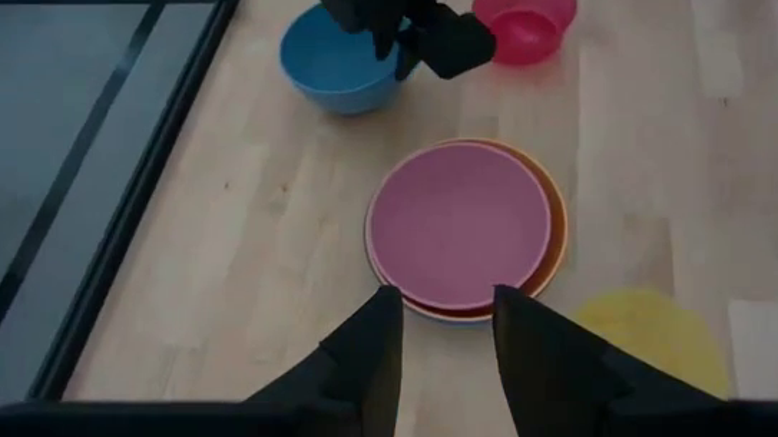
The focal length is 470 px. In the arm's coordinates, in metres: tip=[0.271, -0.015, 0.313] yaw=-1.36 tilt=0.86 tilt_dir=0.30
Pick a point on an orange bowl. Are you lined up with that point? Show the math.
Orange bowl: pixel (555, 224)
Going straight down, the gripper lands at: (463, 435)
Offset right in the picture ≈ 0.082 m
Offset up in the picture ≈ 0.148 m
Picture right, in the arm's axes = (cos(yaw), sin(yaw)) = (cos(-1.36), sin(-1.36)) = (0.209, -0.978)
Picture up, in the arm's axes = (-sin(yaw), cos(yaw)) = (0.978, 0.209)
Move = offset right × picture right + offset up × picture up = 0.082 × (0.209, -0.978) + 0.148 × (0.978, 0.209) = (0.162, -0.049) m
New position = tip + move = (0.271, -0.015) + (0.162, -0.049) = (0.433, -0.064) m
Distance to move = √(0.162² + (-0.049)²) = 0.169 m
Lined up (within 0.02 m)? 0.169 ≥ 0.02, so no
